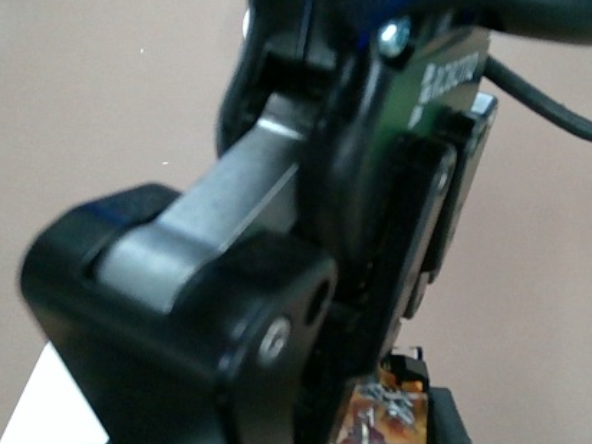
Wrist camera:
From the camera's viewpoint, the farther of the point at (174, 361) and the point at (186, 144) is the point at (186, 144).
The range from the camera to the point at (217, 332) is 6.9 centimetres.
Taking depth into account, the point at (28, 270) and the point at (174, 361) are 2.2 centimetres apart.
